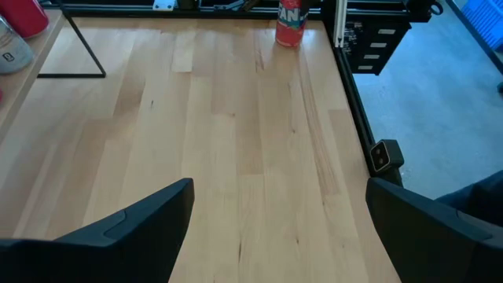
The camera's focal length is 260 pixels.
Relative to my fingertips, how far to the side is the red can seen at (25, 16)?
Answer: 32.4 centimetres to the left
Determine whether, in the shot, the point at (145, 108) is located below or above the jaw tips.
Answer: above
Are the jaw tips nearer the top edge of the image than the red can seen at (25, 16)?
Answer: no
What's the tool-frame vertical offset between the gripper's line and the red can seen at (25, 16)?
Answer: 10.2 centimetres up
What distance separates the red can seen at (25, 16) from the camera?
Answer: 34.6 centimetres
